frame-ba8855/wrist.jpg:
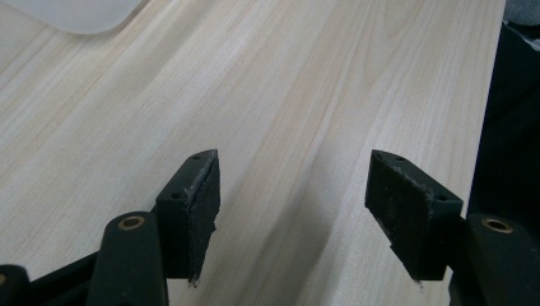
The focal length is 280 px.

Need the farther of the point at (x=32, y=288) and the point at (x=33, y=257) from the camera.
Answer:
the point at (x=33, y=257)
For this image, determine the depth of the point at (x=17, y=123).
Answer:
12.0 cm
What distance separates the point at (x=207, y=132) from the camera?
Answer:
13.2 cm
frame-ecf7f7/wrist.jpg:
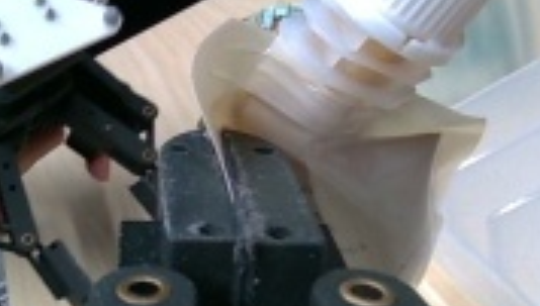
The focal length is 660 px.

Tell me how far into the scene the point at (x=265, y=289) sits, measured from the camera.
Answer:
7.9 cm
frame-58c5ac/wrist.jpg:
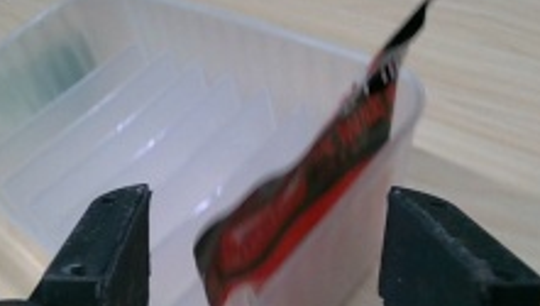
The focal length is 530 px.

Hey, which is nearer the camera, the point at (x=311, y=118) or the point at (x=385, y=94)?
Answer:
the point at (x=385, y=94)
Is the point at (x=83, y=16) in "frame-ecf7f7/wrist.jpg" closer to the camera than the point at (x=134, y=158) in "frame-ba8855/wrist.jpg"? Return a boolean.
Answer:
false
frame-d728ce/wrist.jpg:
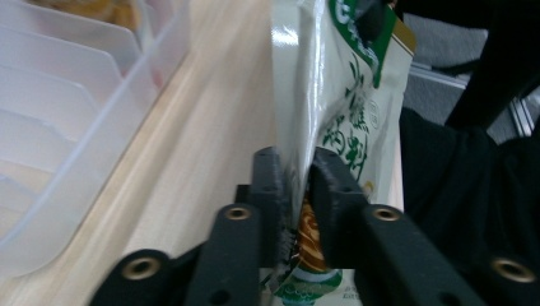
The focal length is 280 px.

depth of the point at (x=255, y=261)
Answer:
5.5 cm
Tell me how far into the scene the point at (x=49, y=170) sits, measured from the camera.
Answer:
17.6 cm
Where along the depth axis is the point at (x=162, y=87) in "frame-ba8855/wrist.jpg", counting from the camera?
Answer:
13.6 cm
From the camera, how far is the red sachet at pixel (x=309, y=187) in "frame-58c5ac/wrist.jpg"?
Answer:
17.8 cm
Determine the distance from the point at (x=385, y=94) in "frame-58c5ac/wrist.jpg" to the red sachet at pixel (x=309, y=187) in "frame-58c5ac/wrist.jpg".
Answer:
4.2 cm
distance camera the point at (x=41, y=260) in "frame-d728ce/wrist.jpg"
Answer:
13.7 cm
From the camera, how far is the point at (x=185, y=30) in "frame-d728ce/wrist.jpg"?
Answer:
22.5 cm
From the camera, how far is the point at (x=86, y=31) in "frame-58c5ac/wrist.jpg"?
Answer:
34.4 cm
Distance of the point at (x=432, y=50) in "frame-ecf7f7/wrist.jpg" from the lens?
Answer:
9.8 cm
